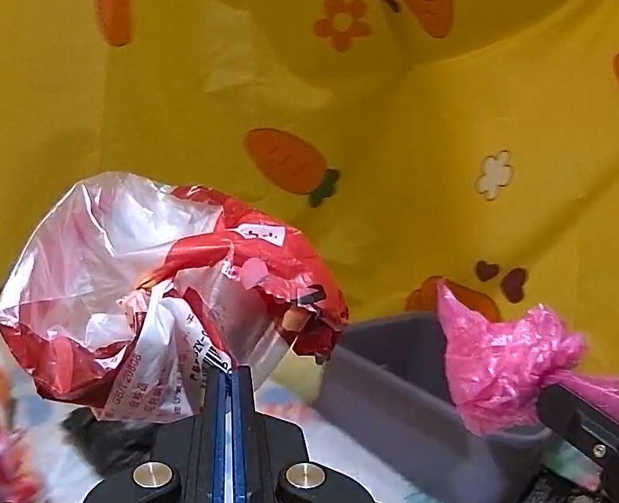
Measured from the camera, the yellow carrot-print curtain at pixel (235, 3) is 57.7 cm away.
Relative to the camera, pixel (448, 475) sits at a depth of 34.2 cm.
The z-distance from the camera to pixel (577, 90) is 52.6 cm.
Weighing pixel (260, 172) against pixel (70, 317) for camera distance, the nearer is pixel (70, 317).
